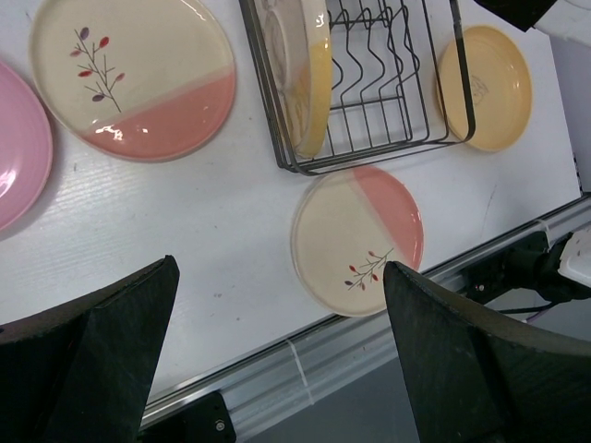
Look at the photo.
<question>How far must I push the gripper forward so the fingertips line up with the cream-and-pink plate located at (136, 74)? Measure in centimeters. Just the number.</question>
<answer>30</answer>
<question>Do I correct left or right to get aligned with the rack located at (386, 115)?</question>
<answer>right</answer>
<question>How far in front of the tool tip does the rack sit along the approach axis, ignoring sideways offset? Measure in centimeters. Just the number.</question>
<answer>38</answer>
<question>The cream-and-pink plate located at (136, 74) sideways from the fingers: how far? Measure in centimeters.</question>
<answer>18 left</answer>
